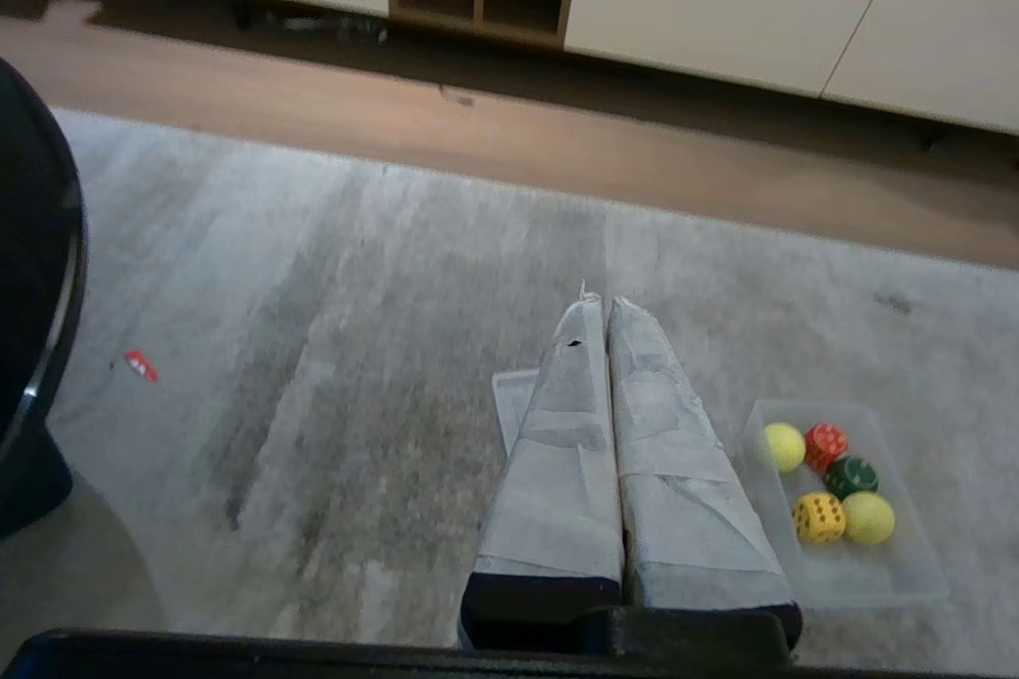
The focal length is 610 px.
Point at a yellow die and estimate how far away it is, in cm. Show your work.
Position in the image: (820, 521)
Edge pixels: (814, 492), (822, 541)
Apparent size = √((822 − 814)² + (541 − 492)²) = 50 px
Physical size ≈ 6.1 cm
Distance = focal length × physical size / apparent size = 610 × 6.1 / 50 = 74.4 cm
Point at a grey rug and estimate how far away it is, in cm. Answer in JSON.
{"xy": [329, 286], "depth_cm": 95.5}
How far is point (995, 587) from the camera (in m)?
0.797
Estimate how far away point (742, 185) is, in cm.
128.4
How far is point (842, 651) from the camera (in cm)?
72.1
